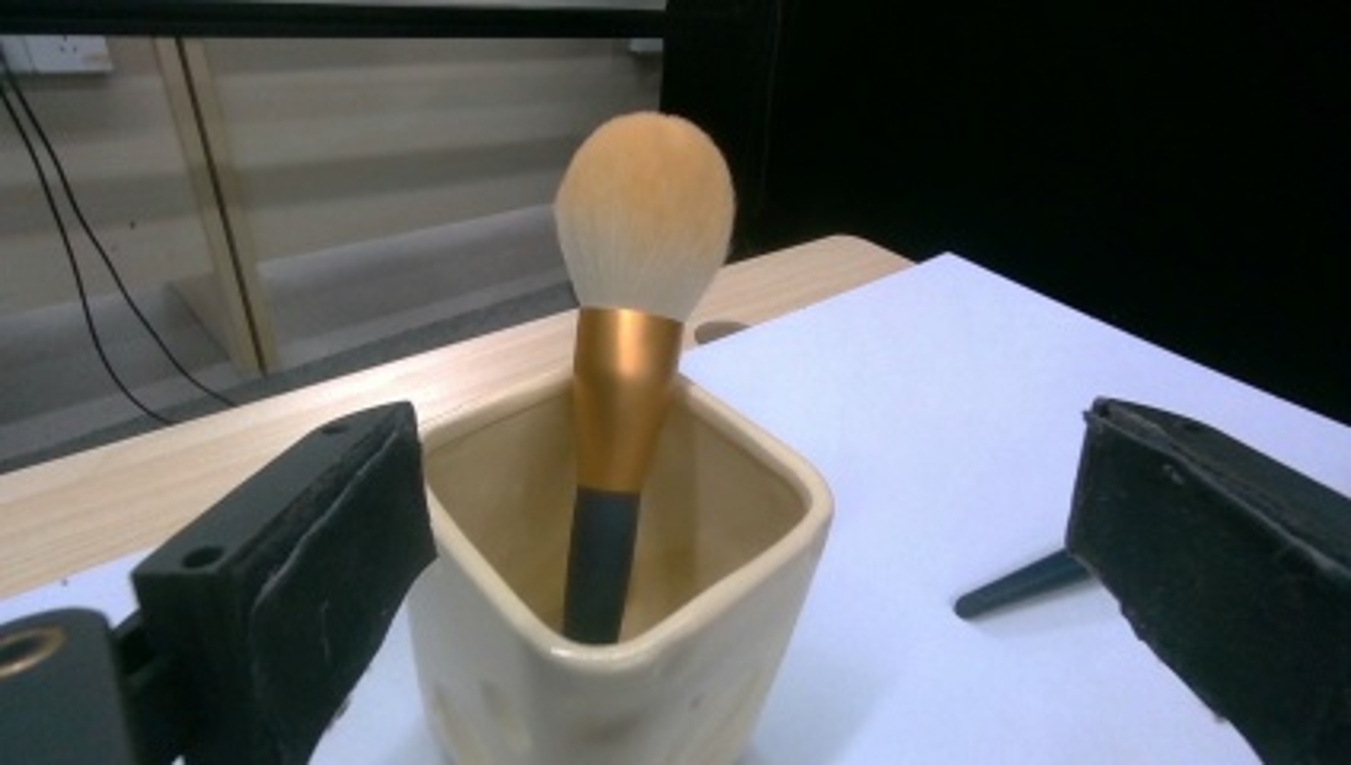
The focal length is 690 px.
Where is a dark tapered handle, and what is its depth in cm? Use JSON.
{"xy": [606, 508], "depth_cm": 17.4}
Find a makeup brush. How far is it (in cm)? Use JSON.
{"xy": [645, 202], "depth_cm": 16.3}
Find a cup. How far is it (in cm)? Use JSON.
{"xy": [546, 699], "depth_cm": 12.8}
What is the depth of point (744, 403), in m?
0.374
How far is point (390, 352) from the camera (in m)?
1.511
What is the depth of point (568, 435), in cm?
19.5
